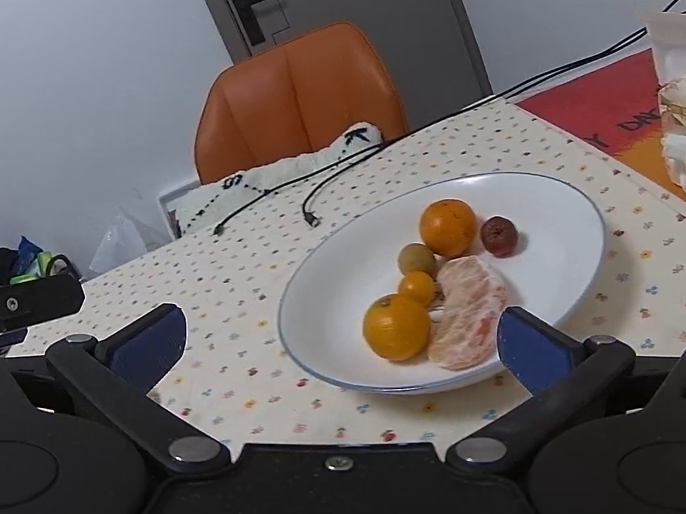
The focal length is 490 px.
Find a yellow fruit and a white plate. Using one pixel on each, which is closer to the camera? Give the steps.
Yellow fruit: at (395, 327), depth ≈ 25.7 cm
White plate: at (352, 269), depth ≈ 35.5 cm
Depths: 25.7 < 35.5
Answer: yellow fruit
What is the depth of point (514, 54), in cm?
152.4
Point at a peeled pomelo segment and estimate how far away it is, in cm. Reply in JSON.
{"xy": [475, 290], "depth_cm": 26.8}
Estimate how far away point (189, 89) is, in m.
1.733
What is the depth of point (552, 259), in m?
0.281
